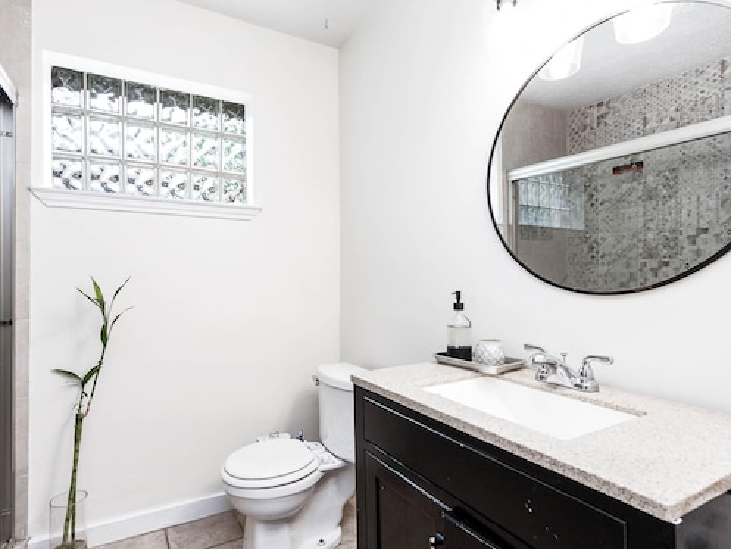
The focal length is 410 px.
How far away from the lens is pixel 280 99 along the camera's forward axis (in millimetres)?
2285

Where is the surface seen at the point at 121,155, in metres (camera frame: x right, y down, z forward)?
(-1.23, -0.60, 1.94)

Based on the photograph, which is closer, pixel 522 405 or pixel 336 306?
pixel 522 405

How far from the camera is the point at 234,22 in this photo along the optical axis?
213 cm

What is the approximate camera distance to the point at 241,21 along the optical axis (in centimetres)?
215

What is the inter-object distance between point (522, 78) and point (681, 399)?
1.06 meters

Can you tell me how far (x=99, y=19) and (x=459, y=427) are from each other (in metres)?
2.29

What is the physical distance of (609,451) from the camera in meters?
0.76

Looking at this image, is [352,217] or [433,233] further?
[352,217]

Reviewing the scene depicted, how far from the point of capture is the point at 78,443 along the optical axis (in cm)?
158

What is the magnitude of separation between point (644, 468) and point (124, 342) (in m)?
1.97

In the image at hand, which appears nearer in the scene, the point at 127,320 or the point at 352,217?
the point at 127,320

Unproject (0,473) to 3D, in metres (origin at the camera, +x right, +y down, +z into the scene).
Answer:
(-1.47, 0.80, 1.52)

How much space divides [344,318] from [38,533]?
1.73 meters

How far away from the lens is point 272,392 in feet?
7.39

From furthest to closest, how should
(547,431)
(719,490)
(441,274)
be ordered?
(441,274) > (547,431) > (719,490)

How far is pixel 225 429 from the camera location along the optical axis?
6.91 ft

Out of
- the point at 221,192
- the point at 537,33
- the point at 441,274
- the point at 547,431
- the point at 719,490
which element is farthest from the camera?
the point at 221,192

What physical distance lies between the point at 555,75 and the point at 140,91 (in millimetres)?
1893

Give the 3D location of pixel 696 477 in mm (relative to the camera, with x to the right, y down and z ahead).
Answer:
(491, 304, 665)

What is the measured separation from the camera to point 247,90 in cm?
219

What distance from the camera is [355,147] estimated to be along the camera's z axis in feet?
7.64

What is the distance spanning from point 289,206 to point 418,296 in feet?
3.08
